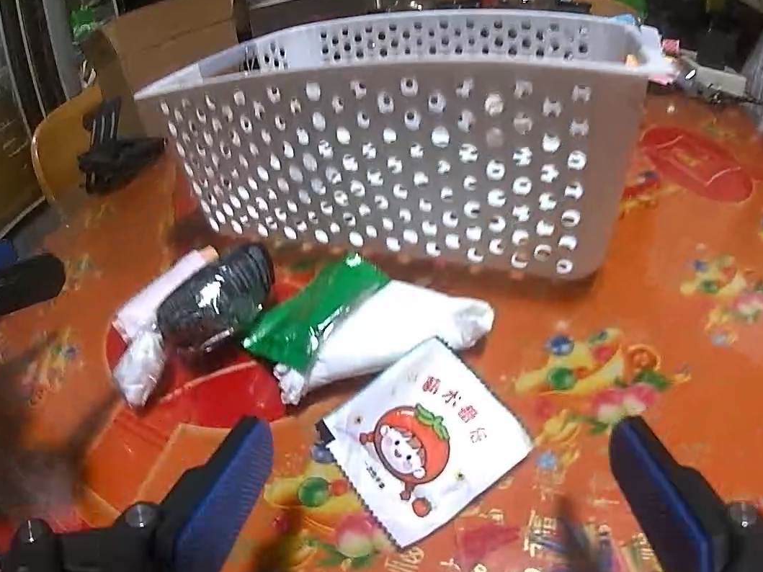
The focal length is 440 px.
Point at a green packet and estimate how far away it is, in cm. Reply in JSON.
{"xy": [317, 320], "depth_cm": 19.3}
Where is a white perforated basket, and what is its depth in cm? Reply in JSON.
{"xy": [403, 148], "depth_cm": 19.1}
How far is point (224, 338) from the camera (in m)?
0.204
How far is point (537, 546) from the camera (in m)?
0.141
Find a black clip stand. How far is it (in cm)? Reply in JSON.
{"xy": [115, 148], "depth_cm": 41.1}
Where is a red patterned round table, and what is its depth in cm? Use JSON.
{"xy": [735, 349], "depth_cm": 19.8}
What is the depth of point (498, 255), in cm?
22.8
